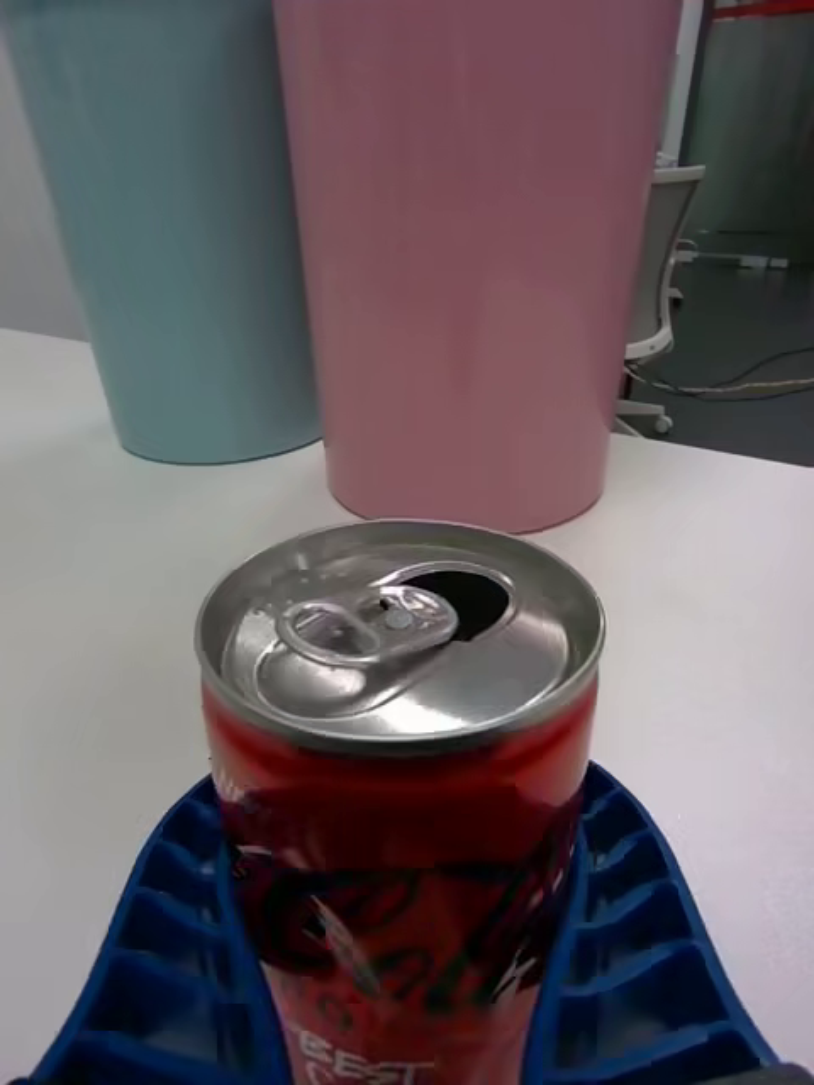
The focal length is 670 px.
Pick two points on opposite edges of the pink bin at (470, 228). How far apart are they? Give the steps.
Actual span: about 13.7 cm
Edge pixels: (306, 266), (635, 266)
Apparent span = 635 - 306 = 329 px
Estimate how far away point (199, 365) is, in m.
0.359
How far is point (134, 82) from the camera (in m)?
0.287
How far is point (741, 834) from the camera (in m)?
0.171
